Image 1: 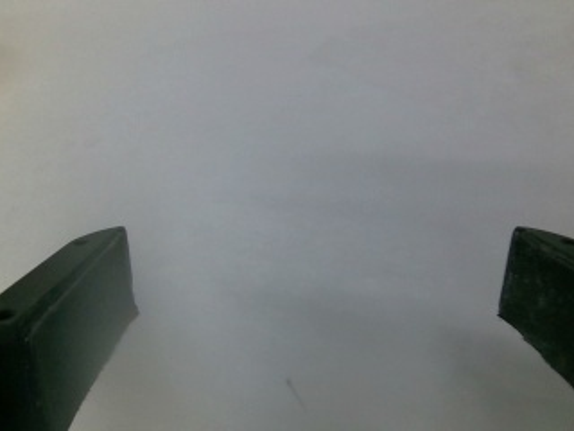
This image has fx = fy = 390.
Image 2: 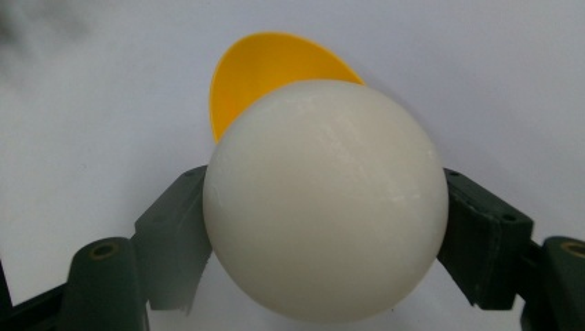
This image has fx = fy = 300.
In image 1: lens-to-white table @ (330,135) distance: 181mm.
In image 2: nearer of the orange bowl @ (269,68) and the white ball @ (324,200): The white ball.
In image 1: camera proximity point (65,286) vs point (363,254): Point (65,286).
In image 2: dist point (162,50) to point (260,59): 112mm.
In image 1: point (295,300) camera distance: 138mm.
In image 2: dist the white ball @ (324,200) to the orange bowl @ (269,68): 125mm.
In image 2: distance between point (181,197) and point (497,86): 200mm.
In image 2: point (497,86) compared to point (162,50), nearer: Point (497,86).
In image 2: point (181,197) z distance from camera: 78mm.
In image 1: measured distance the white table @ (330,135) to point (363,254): 64mm.
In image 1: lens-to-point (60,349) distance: 65mm.
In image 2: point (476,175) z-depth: 171mm.
